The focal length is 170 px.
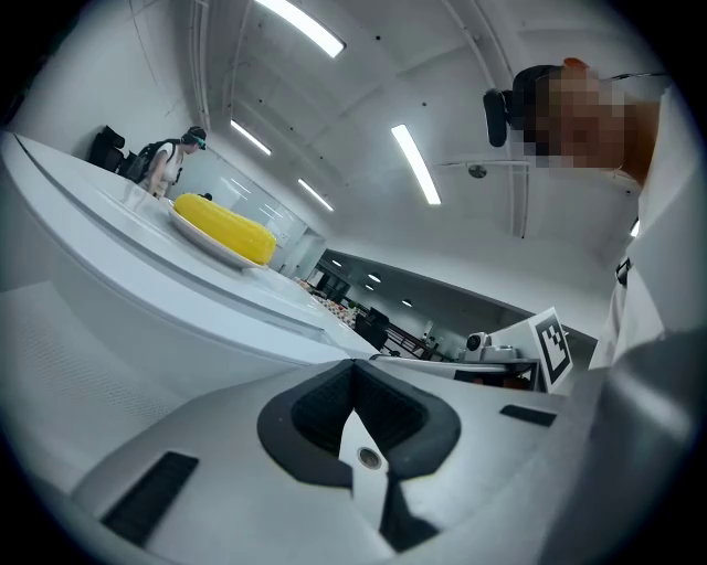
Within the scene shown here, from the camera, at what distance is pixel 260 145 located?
3.021 metres

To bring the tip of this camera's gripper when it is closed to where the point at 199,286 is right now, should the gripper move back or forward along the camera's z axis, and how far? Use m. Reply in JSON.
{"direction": "back", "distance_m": 0.023}

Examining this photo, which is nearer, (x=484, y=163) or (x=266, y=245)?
(x=266, y=245)

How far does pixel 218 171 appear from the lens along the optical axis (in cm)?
342.4

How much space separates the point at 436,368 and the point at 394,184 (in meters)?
4.183

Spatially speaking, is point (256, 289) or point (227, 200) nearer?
point (256, 289)

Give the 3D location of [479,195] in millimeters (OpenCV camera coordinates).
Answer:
(2244, -1481, 2335)

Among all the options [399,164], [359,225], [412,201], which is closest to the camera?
[399,164]

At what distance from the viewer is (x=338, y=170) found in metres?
4.088

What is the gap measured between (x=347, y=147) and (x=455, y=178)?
7.849 feet

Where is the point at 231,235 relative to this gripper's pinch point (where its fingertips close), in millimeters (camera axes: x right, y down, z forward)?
(-145, -103, 51)

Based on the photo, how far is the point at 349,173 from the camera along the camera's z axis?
4.003 meters

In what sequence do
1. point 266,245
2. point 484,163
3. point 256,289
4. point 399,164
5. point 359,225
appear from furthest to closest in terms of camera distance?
point 359,225, point 399,164, point 484,163, point 266,245, point 256,289

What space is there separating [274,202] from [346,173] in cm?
232.1

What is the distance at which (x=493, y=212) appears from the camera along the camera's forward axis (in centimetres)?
241.5

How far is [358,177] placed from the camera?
3958 millimetres

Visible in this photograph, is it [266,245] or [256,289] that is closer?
[256,289]

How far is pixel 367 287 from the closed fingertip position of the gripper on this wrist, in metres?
6.023

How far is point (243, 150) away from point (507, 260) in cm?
702.2

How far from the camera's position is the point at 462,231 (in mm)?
3015

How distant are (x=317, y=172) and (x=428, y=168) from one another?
3.806 m

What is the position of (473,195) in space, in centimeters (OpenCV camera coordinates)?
(216.8, -151.0, 242.6)

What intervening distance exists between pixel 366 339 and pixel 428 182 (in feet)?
7.062

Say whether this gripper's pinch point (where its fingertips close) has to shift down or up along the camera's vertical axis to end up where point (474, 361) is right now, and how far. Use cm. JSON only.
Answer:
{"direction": "down", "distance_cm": 3.8}

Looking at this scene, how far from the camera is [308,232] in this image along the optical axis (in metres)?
5.375

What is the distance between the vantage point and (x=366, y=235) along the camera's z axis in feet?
15.215

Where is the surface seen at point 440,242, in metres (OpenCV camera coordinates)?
(1.867, -0.800, 3.274)
